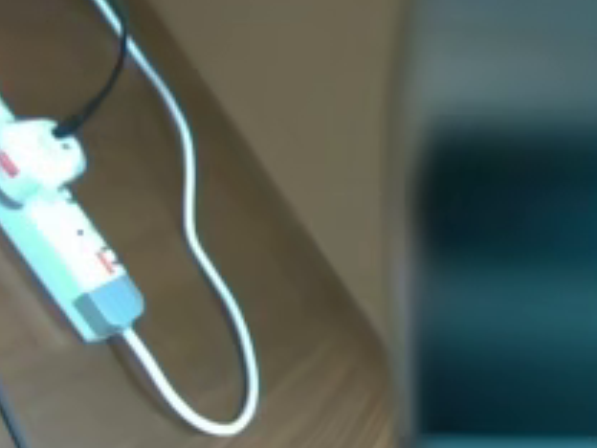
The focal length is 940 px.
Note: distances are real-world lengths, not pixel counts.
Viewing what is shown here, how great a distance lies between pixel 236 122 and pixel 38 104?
0.32 m

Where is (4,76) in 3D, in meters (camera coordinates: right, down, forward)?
(-0.217, -0.112, 0.779)

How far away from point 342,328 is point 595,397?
3.155 ft

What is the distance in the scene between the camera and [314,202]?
3.477ft

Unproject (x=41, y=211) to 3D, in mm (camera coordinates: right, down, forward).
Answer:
(-165, -8, 670)

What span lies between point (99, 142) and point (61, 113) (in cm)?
3.8

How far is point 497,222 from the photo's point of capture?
0.148 ft

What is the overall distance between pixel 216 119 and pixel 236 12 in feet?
0.40

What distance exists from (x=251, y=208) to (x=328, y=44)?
0.20 metres

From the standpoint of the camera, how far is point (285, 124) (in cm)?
105.9

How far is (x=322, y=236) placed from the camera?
3.486ft

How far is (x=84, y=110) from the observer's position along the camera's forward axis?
830mm

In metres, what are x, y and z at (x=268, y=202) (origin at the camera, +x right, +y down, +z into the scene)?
(-0.027, -0.022, 1.029)

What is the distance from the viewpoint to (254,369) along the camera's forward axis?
0.81 metres

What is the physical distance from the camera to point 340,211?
1.05 m

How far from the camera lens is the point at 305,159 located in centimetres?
105.6

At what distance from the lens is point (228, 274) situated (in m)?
0.87

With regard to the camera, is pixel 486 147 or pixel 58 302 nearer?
pixel 486 147

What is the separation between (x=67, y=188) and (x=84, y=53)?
0.19m

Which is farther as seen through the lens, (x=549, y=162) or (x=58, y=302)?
(x=58, y=302)
